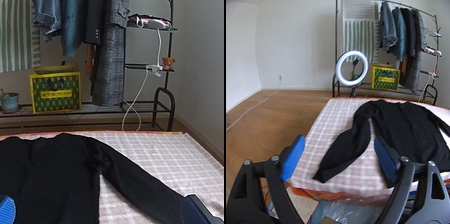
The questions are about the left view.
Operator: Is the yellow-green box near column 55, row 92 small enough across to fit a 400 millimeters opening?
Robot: yes
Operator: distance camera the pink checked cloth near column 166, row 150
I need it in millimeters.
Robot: approx. 735 millimeters
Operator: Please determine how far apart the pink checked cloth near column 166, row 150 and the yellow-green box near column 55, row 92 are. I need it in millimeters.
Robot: approx. 797 millimeters
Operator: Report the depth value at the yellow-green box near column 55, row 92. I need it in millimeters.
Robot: approx. 1216 millimeters
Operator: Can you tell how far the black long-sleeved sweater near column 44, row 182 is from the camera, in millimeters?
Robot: approx. 540 millimeters
